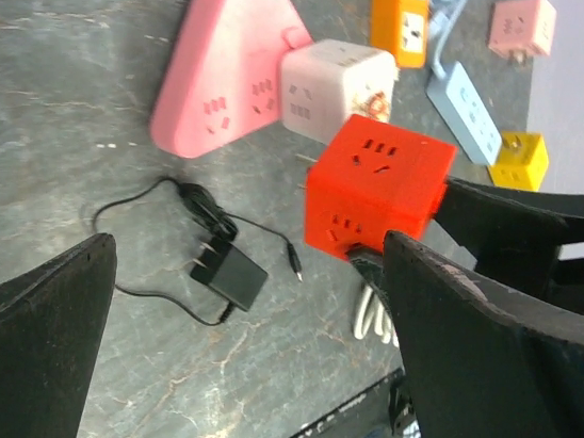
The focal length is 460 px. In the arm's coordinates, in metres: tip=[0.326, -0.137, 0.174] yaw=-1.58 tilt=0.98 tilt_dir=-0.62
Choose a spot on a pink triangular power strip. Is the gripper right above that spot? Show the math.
Pink triangular power strip: at (219, 97)
Where the gripper would land: (71, 188)
Gap right in the picture: about 0.084 m
Gap up in the picture: about 0.054 m
Picture right, in the arm's axes = (cos(yaw), sin(yaw)) = (cos(-1.58), sin(-1.58)) = (-0.009, -1.000)
Picture up, in the arm's axes = (-sin(yaw), cos(yaw)) = (1.000, -0.009)
Move = gap right * picture right + gap up * picture up = 0.084 * (-0.009, -1.000) + 0.054 * (1.000, -0.009) = (0.053, -0.084) m
Goal = tip + move = (0.326, -0.137) + (0.053, -0.084) = (0.379, -0.221) m
Distance to move = sqrt(0.053^2 + (-0.084)^2) = 0.099 m
Lined up (within 0.02 m)? 0.099 >= 0.02, so no
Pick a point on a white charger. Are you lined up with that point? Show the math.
White charger: at (338, 75)
Where the gripper would land: (71, 188)
Gap right in the picture: about 0.133 m
Gap up in the picture: about 0.066 m
Picture right, in the arm's axes = (cos(yaw), sin(yaw)) = (cos(-1.58), sin(-1.58)) = (-0.009, -1.000)
Picture up, in the arm's axes = (-sin(yaw), cos(yaw)) = (1.000, -0.009)
Move = gap right * picture right + gap up * picture up = 0.133 * (-0.009, -1.000) + 0.066 * (1.000, -0.009) = (0.065, -0.134) m
Goal = tip + move = (0.326, -0.137) + (0.065, -0.134) = (0.391, -0.271) m
Distance to move = sqrt(0.065^2 + (-0.134)^2) = 0.149 m
Lined up (within 0.02 m)? 0.149 >= 0.02, so no
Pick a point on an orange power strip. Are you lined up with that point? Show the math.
Orange power strip: at (394, 9)
Where the gripper would land: (71, 188)
Gap right in the picture: about 0.289 m
Gap up in the picture: about 0.139 m
Picture right, in the arm's axes = (cos(yaw), sin(yaw)) = (cos(-1.58), sin(-1.58)) = (-0.009, -1.000)
Picture up, in the arm's axes = (-sin(yaw), cos(yaw)) = (1.000, -0.009)
Move = gap right * picture right + gap up * picture up = 0.289 * (-0.009, -1.000) + 0.139 * (1.000, -0.009) = (0.136, -0.290) m
Goal = tip + move = (0.326, -0.137) + (0.136, -0.290) = (0.462, -0.427) m
Distance to move = sqrt(0.136^2 + (-0.290)^2) = 0.320 m
Lined up (within 0.02 m)? 0.320 >= 0.02, so no
